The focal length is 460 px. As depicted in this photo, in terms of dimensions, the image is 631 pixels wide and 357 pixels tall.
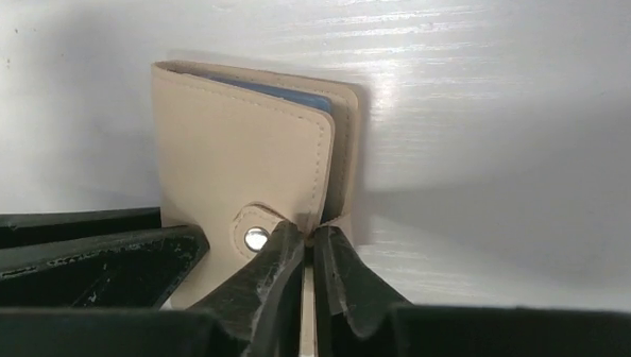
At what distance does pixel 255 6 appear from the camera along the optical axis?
0.494 ft

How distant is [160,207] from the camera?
0.611ft

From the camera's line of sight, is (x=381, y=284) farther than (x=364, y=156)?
No

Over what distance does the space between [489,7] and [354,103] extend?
47 millimetres

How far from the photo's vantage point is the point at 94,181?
0.217 m

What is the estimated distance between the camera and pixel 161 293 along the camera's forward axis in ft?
0.566

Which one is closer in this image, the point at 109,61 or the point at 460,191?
the point at 460,191

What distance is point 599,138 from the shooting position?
0.126m

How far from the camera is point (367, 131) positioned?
0.501 feet

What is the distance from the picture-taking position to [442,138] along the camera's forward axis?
0.144 meters

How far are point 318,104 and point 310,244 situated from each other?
0.047 metres

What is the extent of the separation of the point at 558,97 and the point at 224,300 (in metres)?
0.104

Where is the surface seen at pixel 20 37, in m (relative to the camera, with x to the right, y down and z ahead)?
(-0.128, -0.061, 0.198)

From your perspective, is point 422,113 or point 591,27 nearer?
point 591,27

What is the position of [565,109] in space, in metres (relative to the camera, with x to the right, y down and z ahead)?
(0.070, -0.019, 0.127)

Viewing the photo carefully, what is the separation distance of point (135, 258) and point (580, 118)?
0.149 metres

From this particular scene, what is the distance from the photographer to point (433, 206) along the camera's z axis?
0.505 feet
